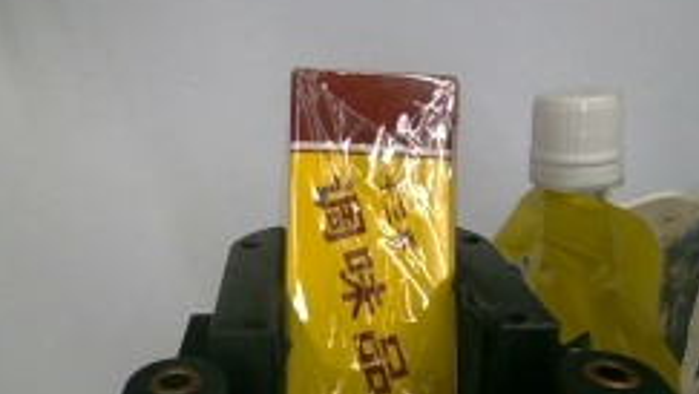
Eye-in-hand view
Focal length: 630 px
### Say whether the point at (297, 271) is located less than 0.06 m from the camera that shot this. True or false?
False.

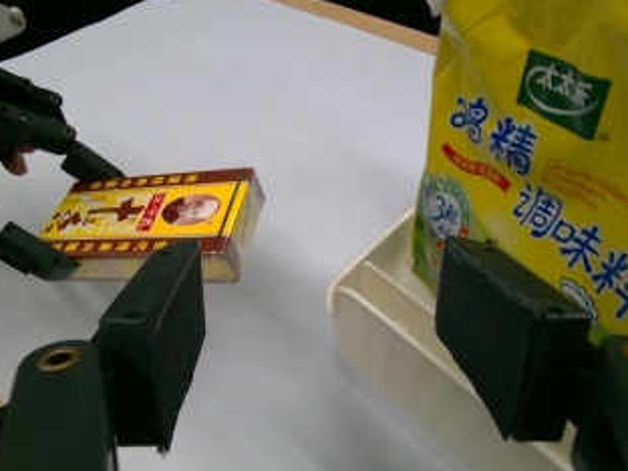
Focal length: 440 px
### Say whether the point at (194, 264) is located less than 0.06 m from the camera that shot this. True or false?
False.

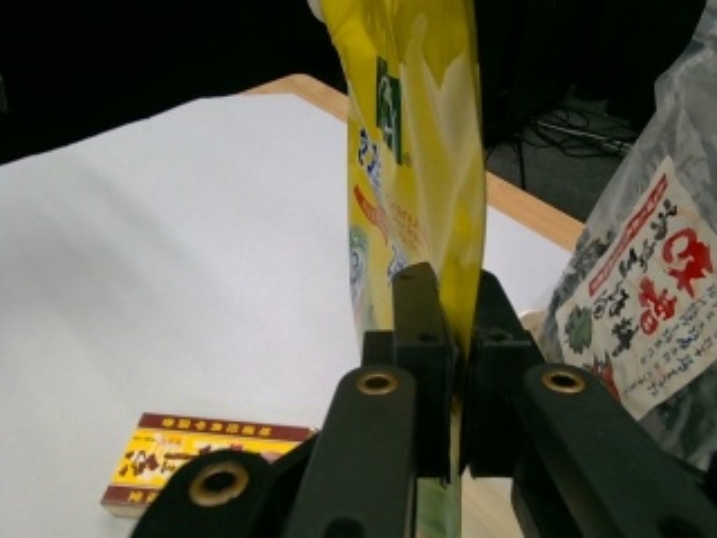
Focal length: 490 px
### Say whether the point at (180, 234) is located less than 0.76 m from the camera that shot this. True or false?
True.

